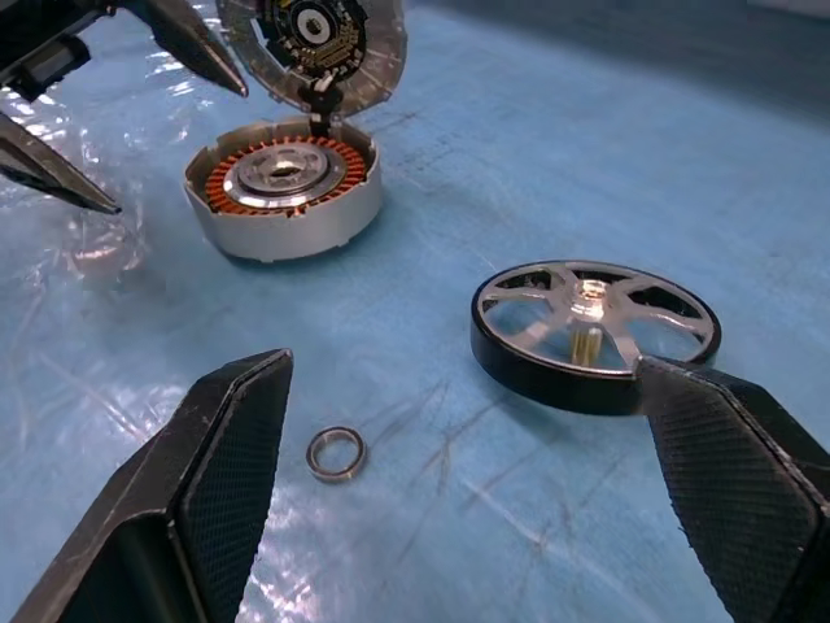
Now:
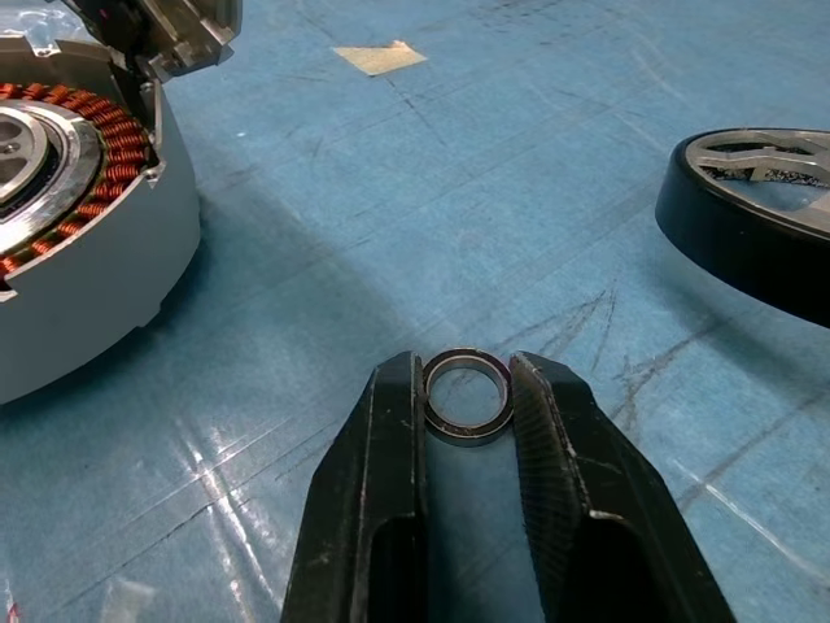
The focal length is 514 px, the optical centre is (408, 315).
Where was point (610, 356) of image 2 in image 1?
[439, 420]
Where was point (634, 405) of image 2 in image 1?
[448, 448]
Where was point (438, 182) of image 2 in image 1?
[346, 310]
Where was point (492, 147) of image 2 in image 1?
[383, 281]
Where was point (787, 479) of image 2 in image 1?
[529, 486]
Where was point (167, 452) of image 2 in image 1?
hidden
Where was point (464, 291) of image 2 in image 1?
[355, 385]
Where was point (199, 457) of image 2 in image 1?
hidden
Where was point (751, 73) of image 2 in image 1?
[570, 207]
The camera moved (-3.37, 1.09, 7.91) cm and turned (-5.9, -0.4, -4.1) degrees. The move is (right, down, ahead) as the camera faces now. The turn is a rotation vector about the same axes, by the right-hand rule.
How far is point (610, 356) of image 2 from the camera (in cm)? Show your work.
Same point in image 1: (439, 420)
Lens distortion: small
Without the rotation = (439, 420) rotated by (5.9, 0.4, 4.1) degrees = (436, 368)
Shift in x = 436 - 610 = -174 px
Pixels from centre = 436 - 408 = 28 px
Depth = (focal length * move right - pixels from centre * move ahead) / shift = (514 * (-3.37) - 28 * 7.91) / (-174) = (-1732.18 - 221.48) / (-174) = -1953.66 / (-174) = 11.2 cm
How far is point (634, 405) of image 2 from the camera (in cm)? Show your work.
Same point in image 1: (448, 448)
Lens distortion: small
Without the rotation = (448, 448) rotated by (5.9, 0.4, 4.1) degrees = (443, 395)
Shift in x = 443 - 634 = -191 px
Pixels from centre = 443 - 408 = 35 px
Depth = (focal length * move right - pixels from centre * move ahead) / shift = (514 * (-3.37) - 35 * 7.91) / (-191) = (-1732.18 - 276.85) / (-191) = -2009.03 / (-191) = 10.5 cm
